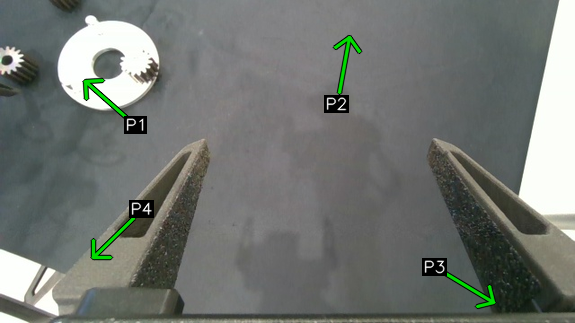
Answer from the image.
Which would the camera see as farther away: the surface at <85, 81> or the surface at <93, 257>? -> the surface at <85, 81>
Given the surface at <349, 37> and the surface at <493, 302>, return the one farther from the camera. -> the surface at <349, 37>
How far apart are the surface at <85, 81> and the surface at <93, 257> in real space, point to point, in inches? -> 17.6 in
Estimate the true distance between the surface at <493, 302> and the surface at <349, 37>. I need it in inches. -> 17.7 in
